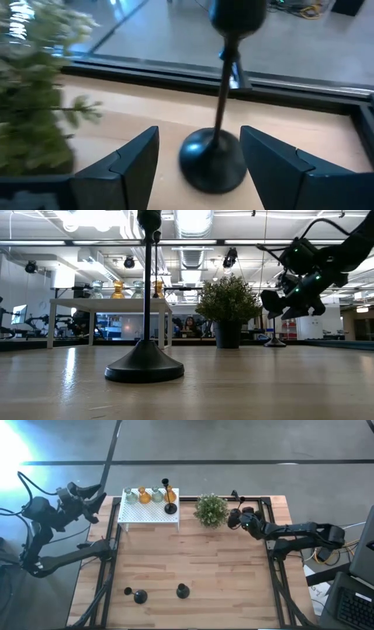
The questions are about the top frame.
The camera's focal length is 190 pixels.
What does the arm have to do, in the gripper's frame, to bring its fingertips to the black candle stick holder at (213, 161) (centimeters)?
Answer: 1.5 right, 5.8 down, 5.3 forward
